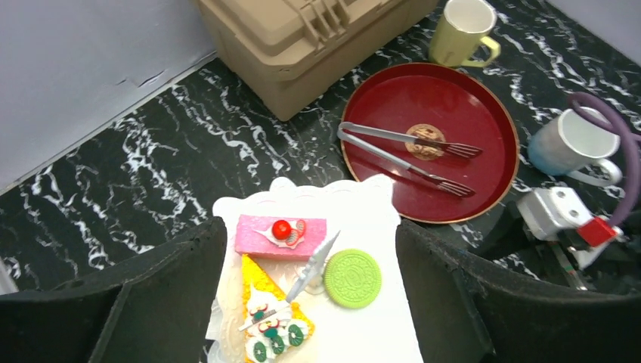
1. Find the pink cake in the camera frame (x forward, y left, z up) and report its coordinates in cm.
22.8, 4.1, -4.2
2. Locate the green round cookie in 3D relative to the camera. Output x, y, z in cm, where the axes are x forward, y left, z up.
24.5, -2.8, -6.5
